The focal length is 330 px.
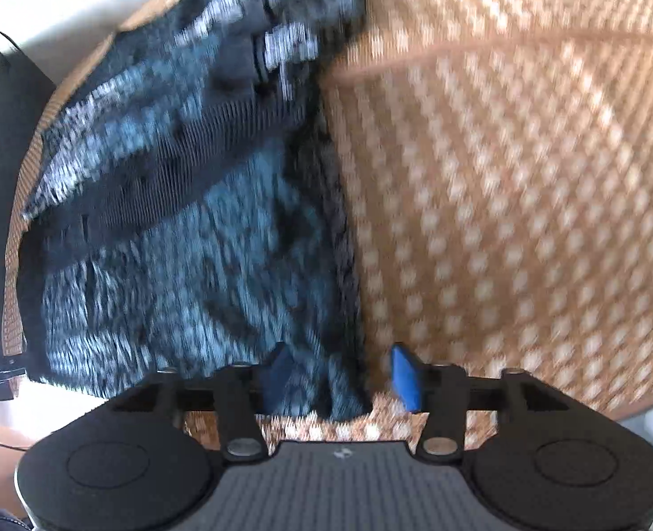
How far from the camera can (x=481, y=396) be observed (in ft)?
0.268

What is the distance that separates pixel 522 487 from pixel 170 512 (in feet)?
0.192

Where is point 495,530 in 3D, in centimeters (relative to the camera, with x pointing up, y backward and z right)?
(-4.0, -3.3, 2.5)

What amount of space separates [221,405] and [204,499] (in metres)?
0.033

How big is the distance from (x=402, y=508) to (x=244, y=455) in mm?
31

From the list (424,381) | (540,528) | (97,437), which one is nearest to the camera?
(540,528)

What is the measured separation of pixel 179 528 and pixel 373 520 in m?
0.030

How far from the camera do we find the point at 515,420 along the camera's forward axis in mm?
60

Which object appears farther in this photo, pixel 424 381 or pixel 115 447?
pixel 424 381

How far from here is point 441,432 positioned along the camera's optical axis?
0.199 feet

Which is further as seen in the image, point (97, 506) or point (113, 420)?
point (113, 420)

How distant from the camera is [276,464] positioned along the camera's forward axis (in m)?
0.053

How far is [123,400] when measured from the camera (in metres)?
0.072

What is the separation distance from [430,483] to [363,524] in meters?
0.015

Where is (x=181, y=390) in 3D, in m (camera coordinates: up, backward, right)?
(-0.034, -0.082, -0.041)

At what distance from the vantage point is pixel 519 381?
0.079m

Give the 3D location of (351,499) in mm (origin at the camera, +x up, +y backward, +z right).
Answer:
(-38, -44, 4)

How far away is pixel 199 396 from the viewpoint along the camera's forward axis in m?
0.083

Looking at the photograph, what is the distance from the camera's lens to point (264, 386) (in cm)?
8.9

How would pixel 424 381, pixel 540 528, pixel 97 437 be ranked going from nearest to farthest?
pixel 540 528, pixel 97 437, pixel 424 381

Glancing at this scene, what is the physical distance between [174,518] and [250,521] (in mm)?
13

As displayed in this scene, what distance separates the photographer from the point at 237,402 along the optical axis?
0.248ft
